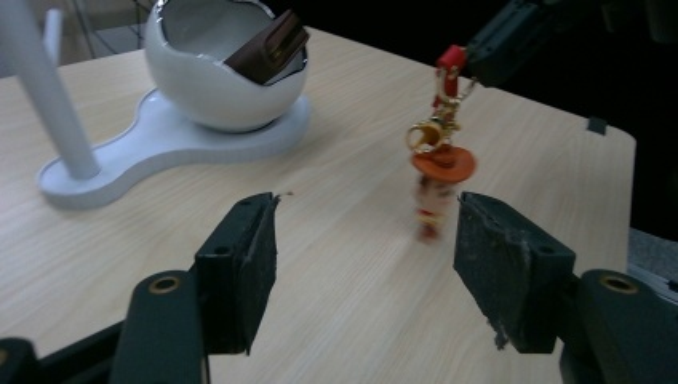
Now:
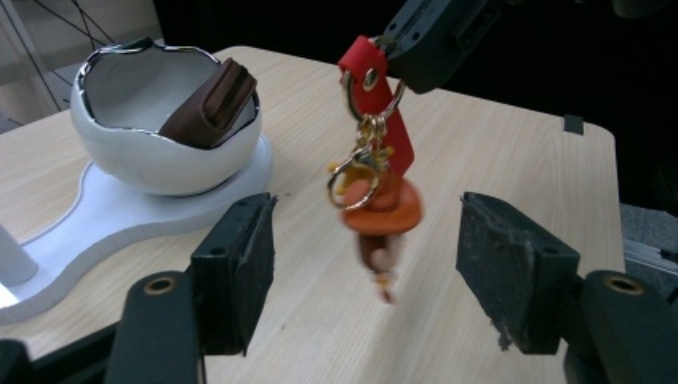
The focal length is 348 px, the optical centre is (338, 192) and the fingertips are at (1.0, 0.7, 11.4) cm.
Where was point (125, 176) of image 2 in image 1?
[182, 104]
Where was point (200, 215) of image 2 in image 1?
[243, 149]
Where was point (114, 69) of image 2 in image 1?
[183, 10]
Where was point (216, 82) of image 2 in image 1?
[277, 26]
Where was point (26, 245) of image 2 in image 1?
[95, 150]
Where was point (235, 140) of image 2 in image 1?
[285, 83]
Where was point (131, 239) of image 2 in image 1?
[179, 161]
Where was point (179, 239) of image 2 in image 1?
[221, 168]
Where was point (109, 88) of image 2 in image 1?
[177, 26]
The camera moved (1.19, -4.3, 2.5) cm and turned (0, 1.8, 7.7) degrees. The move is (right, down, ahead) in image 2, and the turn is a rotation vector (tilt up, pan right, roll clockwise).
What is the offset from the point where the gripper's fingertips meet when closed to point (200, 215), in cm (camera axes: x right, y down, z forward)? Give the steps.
Match in image 1: (243, 149)
Lens distortion: small
With the camera's turn undone = (243, 149) rotated by (0, -1.8, -7.7) degrees = (226, 163)
Shift in y = 163 − 215 = -52 px
Pixels from centre = 163 − 192 = -29 px
Depth = (focal length × move down − pixels from centre × move ahead) / shift = (348 × (-4.3) − (-29) × 2.5) / (-52) = (-1496.4 − (-72.5)) / (-52) = -1423.9 / (-52) = 27.4 cm
Right of the camera = (x − centre x) × depth / focal length = (200 − 338) × 27.4 / 348 = -10.9 cm
Down from the camera = (y − centre y) × depth / focal length = (215 − 192) × 27.4 / 348 = 1.8 cm
From the fingertips = (right, down, depth) − fingertips = (-10.9, 1.8, 27.4) − (1.0, 0.7, 11.4) = (-11.9, 1.1, 16.0) cm
Between the fingers? no
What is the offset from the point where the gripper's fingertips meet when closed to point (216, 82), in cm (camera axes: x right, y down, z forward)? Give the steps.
Match in image 1: (277, 26)
Lens distortion: small
With the camera's turn undone = (277, 26) rotated by (0, -1.8, -7.7) degrees = (244, 35)
Shift in y = 35 − 82 = -47 px
Pixels from centre = 35 − 192 = -157 px
Depth = (focal length × move down − pixels from centre × move ahead) / shift = (348 × (-4.3) − (-157) × 2.5) / (-47) = (-1496.4 − (-392.5)) / (-47) = -1103.9 / (-47) = 23.5 cm
Right of the camera = (x − centre x) × depth / focal length = (216 − 338) × 23.5 / 348 = -8.2 cm
Down from the camera = (y − centre y) × depth / focal length = (82 − 192) × 23.5 / 348 = -7.4 cm
From the fingertips = (right, down, depth) − fingertips = (-8.2, -7.4, 23.5) − (1.0, 0.7, 11.4) = (-9.2, -8.1, 12.1) cm
Between the fingers? no
